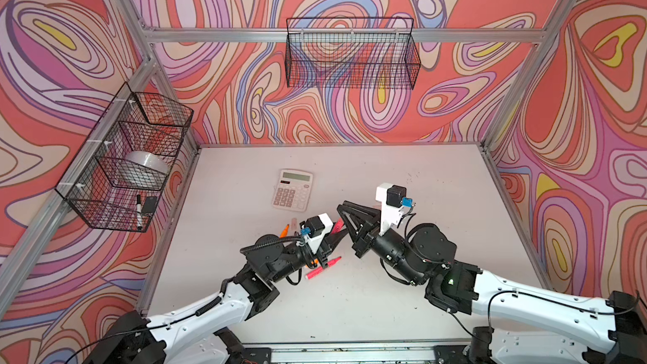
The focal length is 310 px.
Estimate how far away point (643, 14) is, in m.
0.660
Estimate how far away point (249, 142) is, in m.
1.262
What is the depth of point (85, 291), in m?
0.703
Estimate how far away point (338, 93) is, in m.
1.118
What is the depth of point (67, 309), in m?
0.649
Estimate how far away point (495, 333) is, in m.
0.649
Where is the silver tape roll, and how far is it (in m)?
(159, 162), 0.747 m
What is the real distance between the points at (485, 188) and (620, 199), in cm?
42.9
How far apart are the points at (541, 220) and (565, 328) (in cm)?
61.8
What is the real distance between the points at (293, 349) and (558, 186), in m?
0.868
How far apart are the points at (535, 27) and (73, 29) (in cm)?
123.4
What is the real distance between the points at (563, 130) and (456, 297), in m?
0.675
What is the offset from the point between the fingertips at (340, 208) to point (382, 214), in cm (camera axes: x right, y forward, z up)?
7.3, -8.6, -0.2
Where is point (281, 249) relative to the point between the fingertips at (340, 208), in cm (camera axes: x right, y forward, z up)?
-11.3, -5.9, -7.2
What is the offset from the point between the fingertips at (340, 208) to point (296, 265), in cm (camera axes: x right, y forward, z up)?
-9.1, 0.5, -12.0
